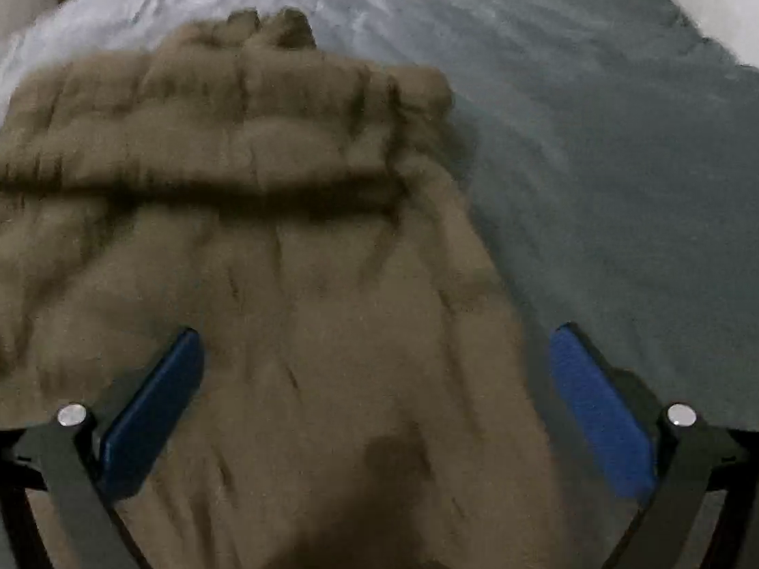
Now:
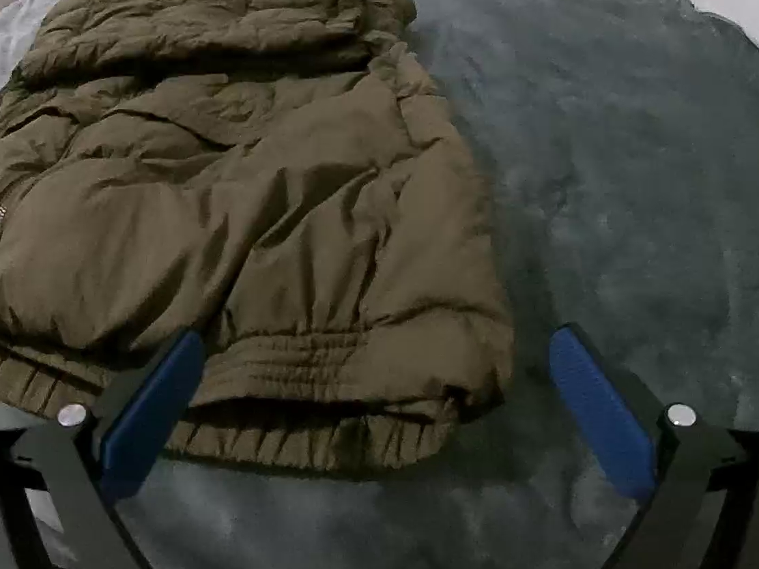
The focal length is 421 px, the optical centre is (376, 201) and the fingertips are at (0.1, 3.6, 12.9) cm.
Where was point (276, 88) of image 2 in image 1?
[282, 244]
